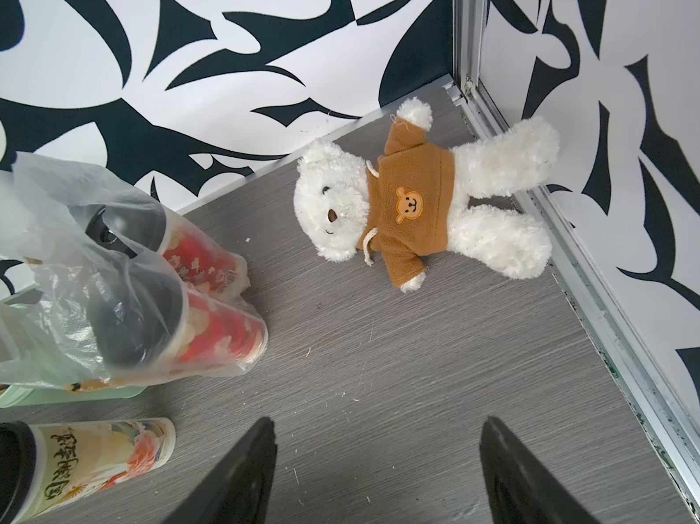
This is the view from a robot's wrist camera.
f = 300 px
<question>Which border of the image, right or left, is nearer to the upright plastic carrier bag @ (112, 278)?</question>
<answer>Left</answer>
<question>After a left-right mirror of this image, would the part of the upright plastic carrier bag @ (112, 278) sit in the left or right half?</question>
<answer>Right</answer>
